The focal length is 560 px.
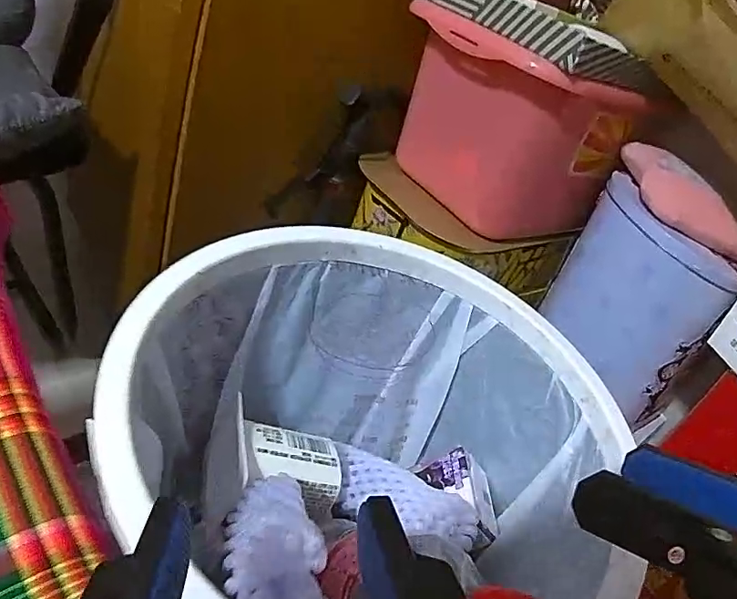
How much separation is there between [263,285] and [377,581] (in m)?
0.206

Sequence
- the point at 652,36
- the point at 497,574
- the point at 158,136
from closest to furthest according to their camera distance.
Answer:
the point at 497,574, the point at 652,36, the point at 158,136

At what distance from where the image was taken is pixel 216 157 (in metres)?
0.561

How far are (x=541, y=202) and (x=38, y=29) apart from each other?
713 millimetres

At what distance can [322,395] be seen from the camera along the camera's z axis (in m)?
0.333

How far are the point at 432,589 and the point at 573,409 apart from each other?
21.7cm

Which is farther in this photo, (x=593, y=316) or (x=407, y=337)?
(x=593, y=316)

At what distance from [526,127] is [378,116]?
19.1 cm

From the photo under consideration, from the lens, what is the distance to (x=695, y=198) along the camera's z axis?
0.485 meters

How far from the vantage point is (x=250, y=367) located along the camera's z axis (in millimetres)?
304

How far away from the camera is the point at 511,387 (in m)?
0.311

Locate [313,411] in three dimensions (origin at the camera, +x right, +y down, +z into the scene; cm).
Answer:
(-3.3, 6.8, 33.4)

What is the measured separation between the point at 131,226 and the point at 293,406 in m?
0.407

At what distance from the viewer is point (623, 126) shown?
550 millimetres

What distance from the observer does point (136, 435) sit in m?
0.171

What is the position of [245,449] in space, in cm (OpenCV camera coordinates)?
(-5.8, 7.1, 25.5)

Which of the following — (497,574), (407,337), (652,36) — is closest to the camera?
(497,574)

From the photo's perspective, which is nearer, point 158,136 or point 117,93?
point 158,136

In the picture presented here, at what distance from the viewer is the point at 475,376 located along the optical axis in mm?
324

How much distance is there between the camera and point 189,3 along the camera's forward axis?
0.445 m

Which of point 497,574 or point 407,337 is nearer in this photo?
point 497,574

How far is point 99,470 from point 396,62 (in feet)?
1.873

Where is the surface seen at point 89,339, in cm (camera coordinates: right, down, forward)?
(-40.9, 5.3, 75.4)
